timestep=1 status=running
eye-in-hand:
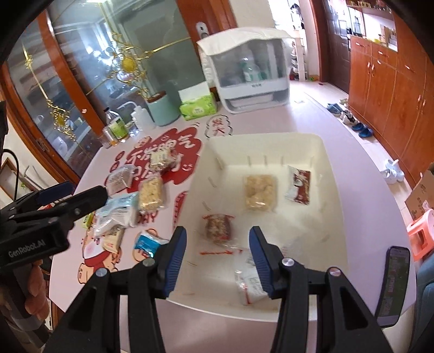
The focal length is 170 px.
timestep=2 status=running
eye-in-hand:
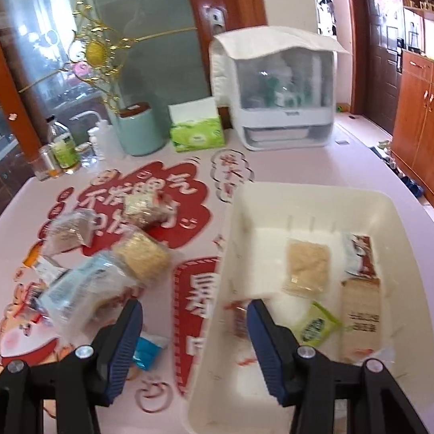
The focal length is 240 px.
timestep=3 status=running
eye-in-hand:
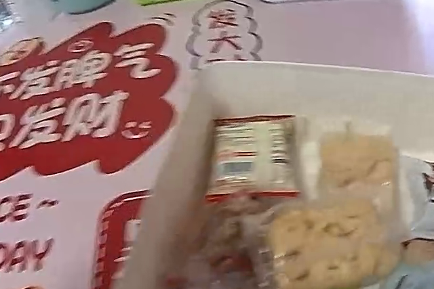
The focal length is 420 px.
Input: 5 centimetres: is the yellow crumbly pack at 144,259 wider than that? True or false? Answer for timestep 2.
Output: true
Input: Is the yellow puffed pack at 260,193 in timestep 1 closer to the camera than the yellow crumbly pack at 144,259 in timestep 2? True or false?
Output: true
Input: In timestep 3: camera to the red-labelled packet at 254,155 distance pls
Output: ~32.8 centimetres
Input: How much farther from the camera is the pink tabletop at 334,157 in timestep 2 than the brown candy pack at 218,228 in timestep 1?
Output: 21.8 centimetres
